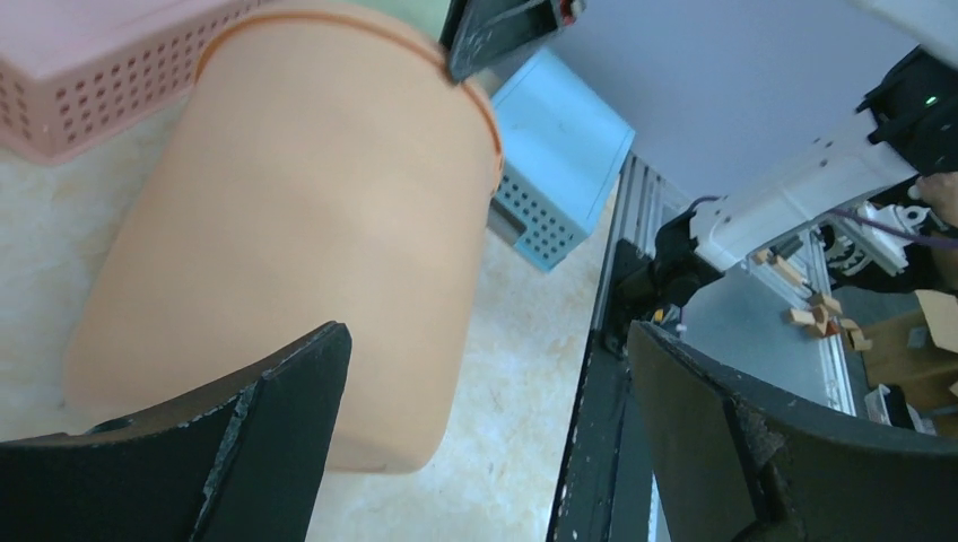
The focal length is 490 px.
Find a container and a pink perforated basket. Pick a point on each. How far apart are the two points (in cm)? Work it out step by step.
Container: at (304, 225), depth ≈ 23.6 cm
Pink perforated basket: at (97, 55), depth ≈ 35.3 cm
Offset across the image ≈ 23.8 cm
Depth offset = 35.3 - 23.6 = 11.7 cm
Straight-line distance = sqrt(offset across the image^2 + depth offset^2) = sqrt(23.8^2 + 11.7^2) = 26.5 cm
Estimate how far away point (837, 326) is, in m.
0.938
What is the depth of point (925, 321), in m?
2.659
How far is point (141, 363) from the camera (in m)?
0.218
